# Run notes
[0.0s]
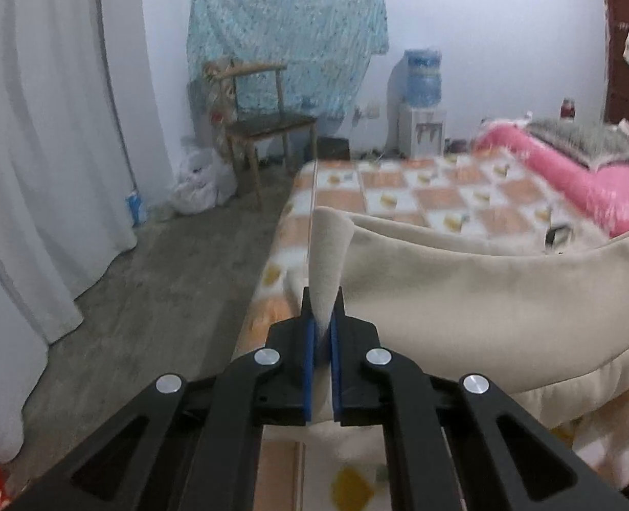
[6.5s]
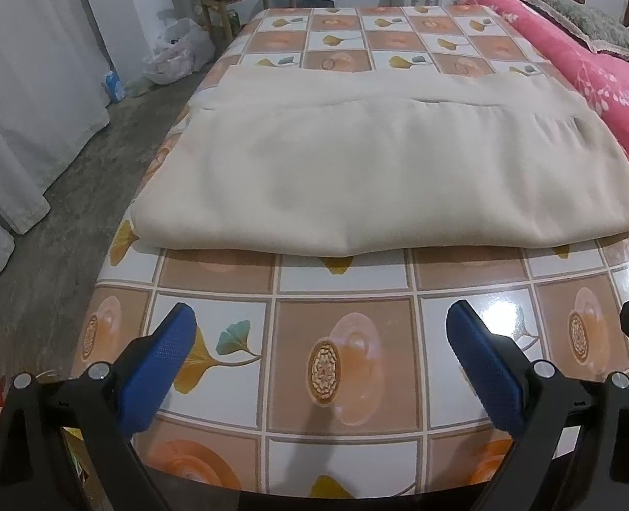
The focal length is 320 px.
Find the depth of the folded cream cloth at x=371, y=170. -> Approx. 23 cm
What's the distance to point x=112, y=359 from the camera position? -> Approx. 20 cm
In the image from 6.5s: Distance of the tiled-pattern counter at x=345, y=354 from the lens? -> Approx. 20 cm
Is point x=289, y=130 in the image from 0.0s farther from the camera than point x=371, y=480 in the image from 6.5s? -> Yes
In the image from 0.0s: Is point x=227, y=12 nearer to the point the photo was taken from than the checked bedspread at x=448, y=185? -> No
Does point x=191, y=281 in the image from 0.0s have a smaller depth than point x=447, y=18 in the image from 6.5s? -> No
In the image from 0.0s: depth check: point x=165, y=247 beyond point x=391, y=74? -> No
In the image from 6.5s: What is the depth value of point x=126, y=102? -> Approx. 132 cm
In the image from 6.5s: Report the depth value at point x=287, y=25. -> Approx. 48 cm
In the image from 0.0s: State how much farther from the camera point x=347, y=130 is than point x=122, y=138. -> Approx. 60 cm
